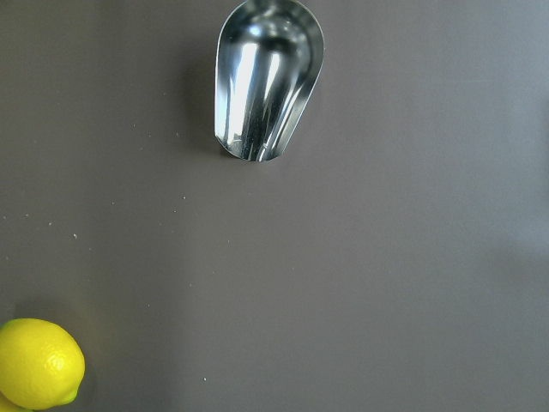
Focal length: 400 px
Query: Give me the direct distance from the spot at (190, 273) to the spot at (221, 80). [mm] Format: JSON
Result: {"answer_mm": 188}
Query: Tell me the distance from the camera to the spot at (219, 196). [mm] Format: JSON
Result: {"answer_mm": 395}
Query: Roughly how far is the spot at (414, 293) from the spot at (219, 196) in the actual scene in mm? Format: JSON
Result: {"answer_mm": 219}
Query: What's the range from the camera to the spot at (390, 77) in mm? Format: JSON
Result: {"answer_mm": 401}
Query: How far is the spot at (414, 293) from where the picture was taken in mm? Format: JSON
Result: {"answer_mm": 399}
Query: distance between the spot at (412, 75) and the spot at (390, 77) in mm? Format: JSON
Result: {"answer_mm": 22}
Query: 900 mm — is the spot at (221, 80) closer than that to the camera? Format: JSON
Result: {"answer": true}
